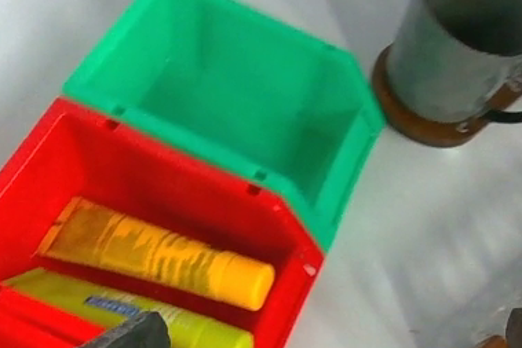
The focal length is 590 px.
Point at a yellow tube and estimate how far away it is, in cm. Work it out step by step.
Position in the image: (95, 237)
Edge pixels: (151, 280), (167, 230)
Apparent size = √((167 - 151)² + (280 - 230)²) = 52 px
True size ≈ 3.2 cm
Distance = focal length · true size / apparent size = 590 · 3.2 / 52 = 36.3 cm
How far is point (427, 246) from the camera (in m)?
0.447
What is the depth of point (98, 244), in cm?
36.3
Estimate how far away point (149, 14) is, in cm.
38.8
